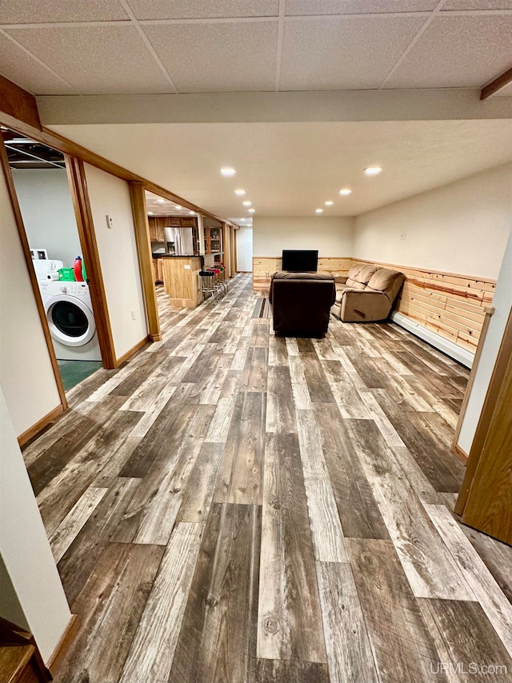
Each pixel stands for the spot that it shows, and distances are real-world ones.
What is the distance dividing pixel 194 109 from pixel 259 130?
460 mm

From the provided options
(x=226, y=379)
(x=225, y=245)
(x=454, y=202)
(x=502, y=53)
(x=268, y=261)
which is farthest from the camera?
(x=225, y=245)

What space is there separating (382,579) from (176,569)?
0.86 metres

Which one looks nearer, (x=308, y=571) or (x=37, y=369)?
(x=308, y=571)

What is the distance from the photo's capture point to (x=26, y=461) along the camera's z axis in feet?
5.67

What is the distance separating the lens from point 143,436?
76.9 inches

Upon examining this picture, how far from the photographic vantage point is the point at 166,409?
2.27 metres

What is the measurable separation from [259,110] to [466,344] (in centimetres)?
326

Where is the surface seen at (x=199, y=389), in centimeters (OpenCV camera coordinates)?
(-54, 47, 257)

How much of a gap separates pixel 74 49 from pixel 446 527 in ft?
10.0

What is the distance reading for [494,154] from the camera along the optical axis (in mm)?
2461

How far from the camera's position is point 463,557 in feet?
3.89

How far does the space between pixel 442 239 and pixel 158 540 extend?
177 inches

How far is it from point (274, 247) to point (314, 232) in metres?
1.19

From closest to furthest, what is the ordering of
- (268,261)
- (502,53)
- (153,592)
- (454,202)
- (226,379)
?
(153,592)
(502,53)
(226,379)
(454,202)
(268,261)

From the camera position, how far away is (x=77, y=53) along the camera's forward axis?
1.41m

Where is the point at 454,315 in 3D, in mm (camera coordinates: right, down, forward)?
(2527, -332, 3406)

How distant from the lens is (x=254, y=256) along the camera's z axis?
7.79m

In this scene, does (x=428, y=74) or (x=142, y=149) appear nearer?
(x=428, y=74)

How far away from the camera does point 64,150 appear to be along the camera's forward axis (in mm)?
2271

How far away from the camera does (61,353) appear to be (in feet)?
10.7

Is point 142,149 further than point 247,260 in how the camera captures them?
No

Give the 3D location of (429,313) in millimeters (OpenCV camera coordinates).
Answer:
(2558, -419, 3941)
